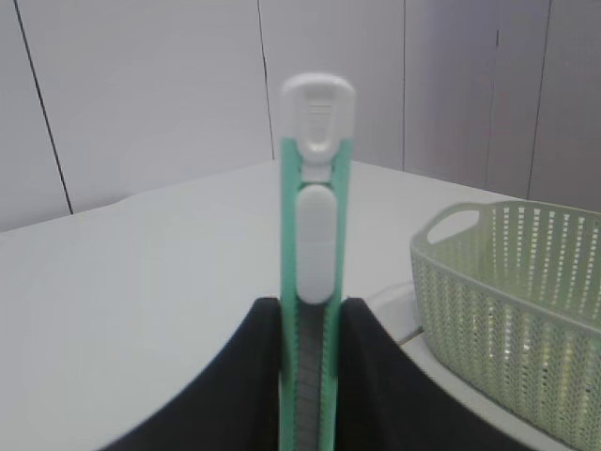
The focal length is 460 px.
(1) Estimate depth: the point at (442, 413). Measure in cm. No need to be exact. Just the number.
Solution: 7
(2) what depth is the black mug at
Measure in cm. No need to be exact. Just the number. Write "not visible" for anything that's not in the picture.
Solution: not visible
